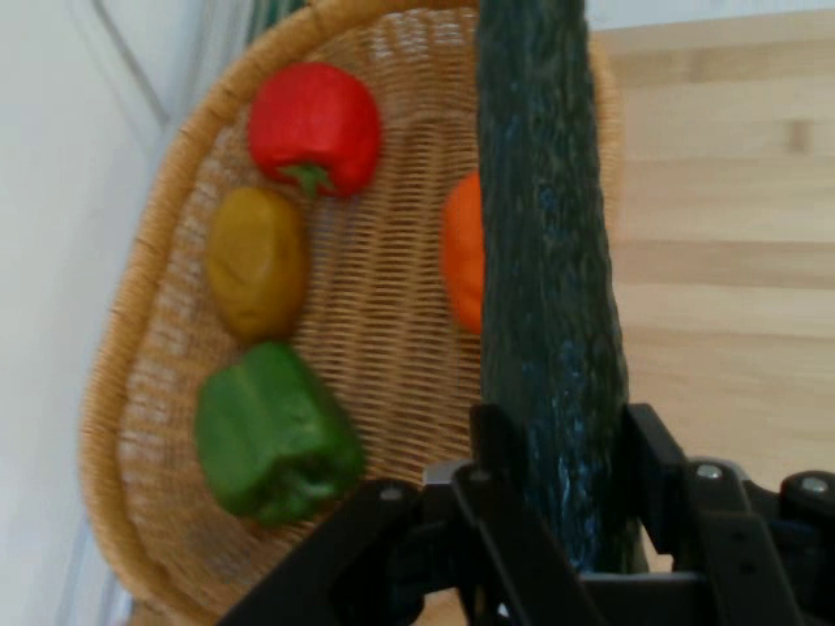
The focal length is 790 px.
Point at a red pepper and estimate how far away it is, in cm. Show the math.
Pixel: (315, 118)
Opposite edges: (249, 129), (380, 129)
Span in pixels = 380 − 249 = 131 px
Actual span ≈ 7.4 cm
Depth = focal length × actual span / span in pixels = 790 × 7.4 / 131 = 44.6 cm
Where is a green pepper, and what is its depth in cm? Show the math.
Pixel: (279, 449)
Opposite edges: (223, 369), (316, 509)
Span in pixels = √((316 − 223)² + (509 − 369)²) = 168 px
Actual span ≈ 8.4 cm
Depth = focal length × actual span / span in pixels = 790 × 8.4 / 168 = 39.5 cm
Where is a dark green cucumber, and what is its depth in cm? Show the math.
Pixel: (552, 351)
Opposite edges: (486, 291), (611, 281)
Span in pixels = √((611 − 486)² + (291 − 281)²) = 125 px
Actual span ≈ 2.9 cm
Depth = focal length × actual span / span in pixels = 790 × 2.9 / 125 = 18.3 cm
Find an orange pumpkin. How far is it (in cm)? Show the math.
Pixel: (462, 238)
Opposite edges: (463, 180), (463, 325)
Span in pixels = 325 − 180 = 145 px
Actual span ≈ 6.8 cm
Depth = focal length × actual span / span in pixels = 790 × 6.8 / 145 = 37.0 cm
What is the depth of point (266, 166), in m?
0.45
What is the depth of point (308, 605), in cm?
10.2
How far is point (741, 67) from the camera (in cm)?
41.8
